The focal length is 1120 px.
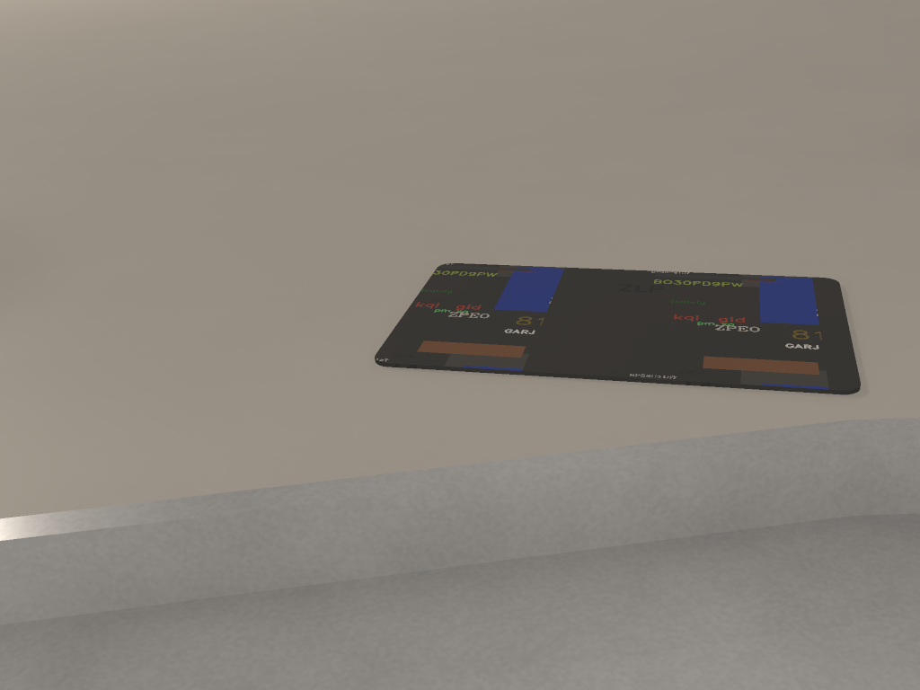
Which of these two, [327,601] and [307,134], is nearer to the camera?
[327,601]

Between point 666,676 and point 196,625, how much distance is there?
0.181 ft

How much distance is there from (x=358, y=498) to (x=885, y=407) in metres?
0.095

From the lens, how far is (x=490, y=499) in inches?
5.51

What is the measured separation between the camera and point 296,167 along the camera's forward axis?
13.39 inches

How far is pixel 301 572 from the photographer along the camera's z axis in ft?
0.459

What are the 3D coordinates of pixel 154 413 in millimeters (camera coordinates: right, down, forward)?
(-53, 12, 193)

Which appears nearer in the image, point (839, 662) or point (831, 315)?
point (839, 662)

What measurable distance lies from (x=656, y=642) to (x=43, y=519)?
74 mm

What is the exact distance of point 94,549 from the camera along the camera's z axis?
13.4 centimetres

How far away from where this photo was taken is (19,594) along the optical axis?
13.5 cm

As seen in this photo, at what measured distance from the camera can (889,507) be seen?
14.9cm

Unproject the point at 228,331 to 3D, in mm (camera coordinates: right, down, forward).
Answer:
(-46, -3, 225)

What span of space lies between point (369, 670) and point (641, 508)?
41 mm

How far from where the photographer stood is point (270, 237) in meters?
0.279

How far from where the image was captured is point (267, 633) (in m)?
0.132

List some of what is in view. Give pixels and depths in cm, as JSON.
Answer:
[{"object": "card", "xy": [630, 327], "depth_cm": 21.6}]

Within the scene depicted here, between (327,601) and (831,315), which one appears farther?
(831,315)
